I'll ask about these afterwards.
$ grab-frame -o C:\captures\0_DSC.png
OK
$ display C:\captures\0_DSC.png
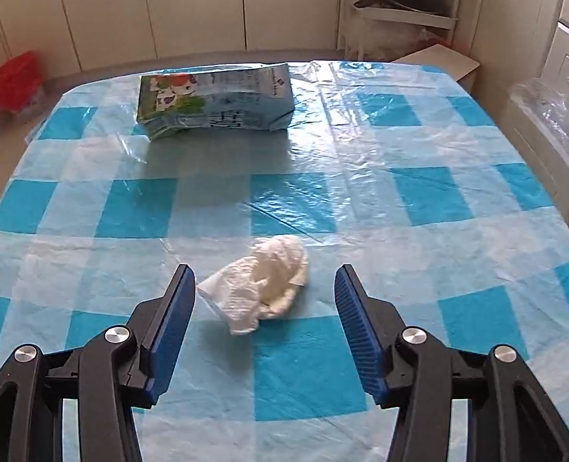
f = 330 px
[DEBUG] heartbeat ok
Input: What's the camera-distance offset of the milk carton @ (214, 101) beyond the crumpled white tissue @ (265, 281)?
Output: 55 mm
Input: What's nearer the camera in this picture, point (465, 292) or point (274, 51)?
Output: Point (465, 292)
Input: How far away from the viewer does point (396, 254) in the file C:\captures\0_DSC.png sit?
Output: 200 mm
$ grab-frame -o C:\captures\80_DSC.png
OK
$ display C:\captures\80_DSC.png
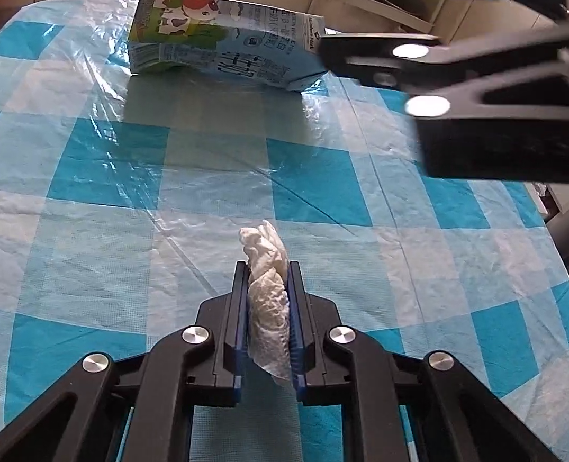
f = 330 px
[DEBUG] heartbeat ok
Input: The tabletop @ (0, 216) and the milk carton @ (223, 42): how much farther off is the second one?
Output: 55 mm
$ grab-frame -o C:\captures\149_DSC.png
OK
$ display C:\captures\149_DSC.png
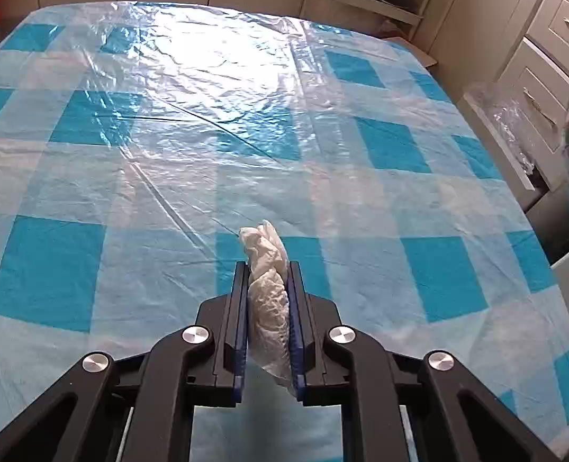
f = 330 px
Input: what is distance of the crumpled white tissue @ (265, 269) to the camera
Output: 114 mm
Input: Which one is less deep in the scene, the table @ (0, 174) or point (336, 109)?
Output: The table @ (0, 174)
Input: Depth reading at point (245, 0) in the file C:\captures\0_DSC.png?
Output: 970 mm
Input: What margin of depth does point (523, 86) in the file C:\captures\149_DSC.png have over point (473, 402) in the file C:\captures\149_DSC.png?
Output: 534 mm
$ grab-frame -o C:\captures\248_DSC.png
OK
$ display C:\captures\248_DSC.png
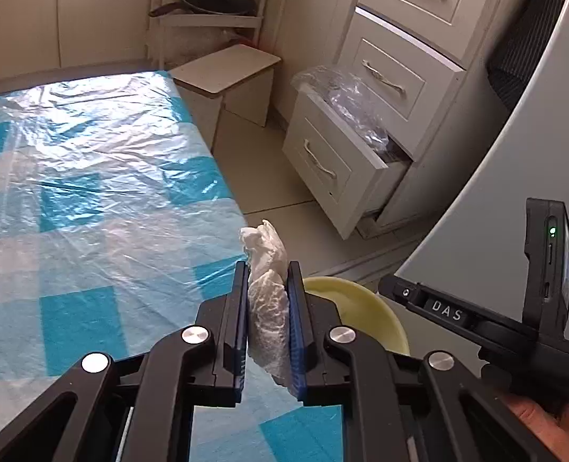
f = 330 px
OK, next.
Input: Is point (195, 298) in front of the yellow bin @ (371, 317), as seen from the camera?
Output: Yep
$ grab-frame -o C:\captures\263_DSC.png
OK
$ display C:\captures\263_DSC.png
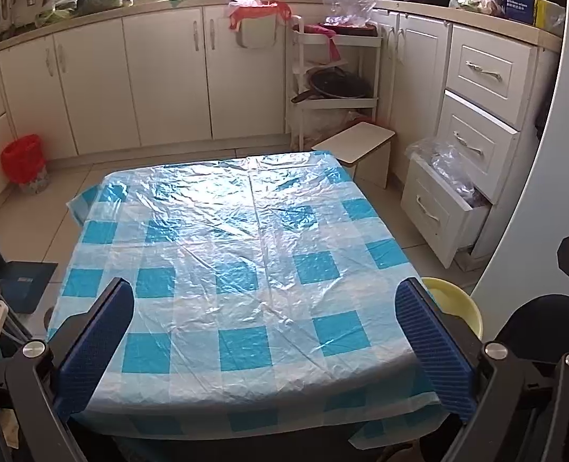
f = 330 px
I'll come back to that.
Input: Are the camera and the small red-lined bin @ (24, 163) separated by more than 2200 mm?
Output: Nope
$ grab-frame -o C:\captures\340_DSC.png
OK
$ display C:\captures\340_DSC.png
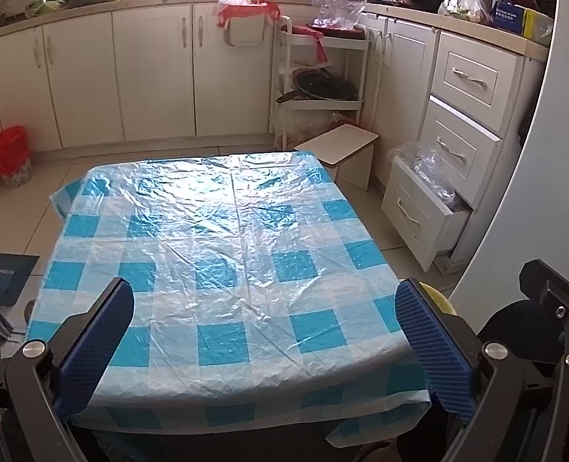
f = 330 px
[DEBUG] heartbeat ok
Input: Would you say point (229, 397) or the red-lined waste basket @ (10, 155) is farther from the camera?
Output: The red-lined waste basket @ (10, 155)
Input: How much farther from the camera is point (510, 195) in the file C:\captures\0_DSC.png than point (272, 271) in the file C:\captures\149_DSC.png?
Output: 118 mm
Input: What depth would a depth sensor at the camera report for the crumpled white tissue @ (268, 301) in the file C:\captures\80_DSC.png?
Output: 104 mm
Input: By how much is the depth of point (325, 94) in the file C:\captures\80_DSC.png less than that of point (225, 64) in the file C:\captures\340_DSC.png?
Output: 1098 mm
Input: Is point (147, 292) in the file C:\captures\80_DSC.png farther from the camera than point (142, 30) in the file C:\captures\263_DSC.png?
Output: Nope
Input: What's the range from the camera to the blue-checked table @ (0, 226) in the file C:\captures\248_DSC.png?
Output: 187 mm
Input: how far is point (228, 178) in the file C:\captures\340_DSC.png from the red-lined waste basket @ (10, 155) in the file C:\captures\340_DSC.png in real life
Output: 1282 mm
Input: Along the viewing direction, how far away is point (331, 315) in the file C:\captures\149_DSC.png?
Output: 96 mm
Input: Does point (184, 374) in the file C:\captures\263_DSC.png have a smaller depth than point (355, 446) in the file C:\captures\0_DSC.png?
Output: Nope
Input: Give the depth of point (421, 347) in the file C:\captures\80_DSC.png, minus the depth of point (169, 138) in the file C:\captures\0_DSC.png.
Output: -122 mm
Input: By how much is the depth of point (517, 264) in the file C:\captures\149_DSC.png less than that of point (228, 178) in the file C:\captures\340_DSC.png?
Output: 415 mm
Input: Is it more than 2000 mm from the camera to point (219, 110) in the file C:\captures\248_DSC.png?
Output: Nope
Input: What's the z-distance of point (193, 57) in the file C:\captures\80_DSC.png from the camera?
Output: 170 mm
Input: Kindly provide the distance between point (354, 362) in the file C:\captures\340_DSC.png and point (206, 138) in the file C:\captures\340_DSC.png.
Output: 1439 mm
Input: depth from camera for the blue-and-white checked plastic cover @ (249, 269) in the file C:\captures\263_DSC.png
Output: 445 mm
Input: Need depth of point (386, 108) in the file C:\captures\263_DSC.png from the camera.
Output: 1278 mm
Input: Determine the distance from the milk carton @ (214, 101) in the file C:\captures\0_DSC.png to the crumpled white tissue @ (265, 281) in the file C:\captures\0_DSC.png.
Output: 141 mm
